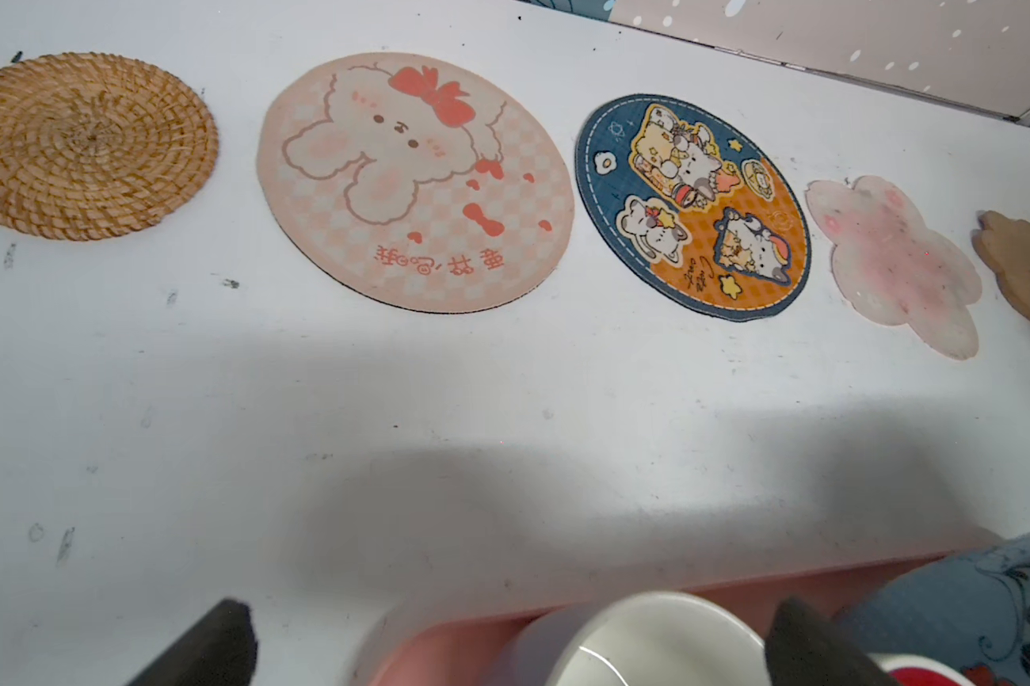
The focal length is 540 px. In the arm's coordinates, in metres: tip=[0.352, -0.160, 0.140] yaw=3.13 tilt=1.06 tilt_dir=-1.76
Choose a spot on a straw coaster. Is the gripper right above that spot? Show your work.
Straw coaster: pixel (79, 141)
Going straight down, the gripper lands at: (407, 646)
Error right in the picture ≈ -0.171 m
Error up in the picture ≈ 0.189 m
Picture right, in the arm's axes = (cos(yaw), sin(yaw)) = (cos(3.13), sin(3.13)) = (-1.000, 0.012)
Picture up, in the arm's axes = (-sin(yaw), cos(yaw)) = (-0.012, -1.000)
Move = error right × picture right + error up × picture up = -0.171 × (-1.000, 0.012) + 0.189 × (-0.012, -1.000) = (0.169, -0.191) m
New position = tip + move = (0.352, -0.160) + (0.169, -0.191) = (0.521, -0.351) m
Length of the move = √(0.169² + (-0.191)²) = 0.255 m
Lined up (within 0.02 m)? 0.255 ≥ 0.02, so no
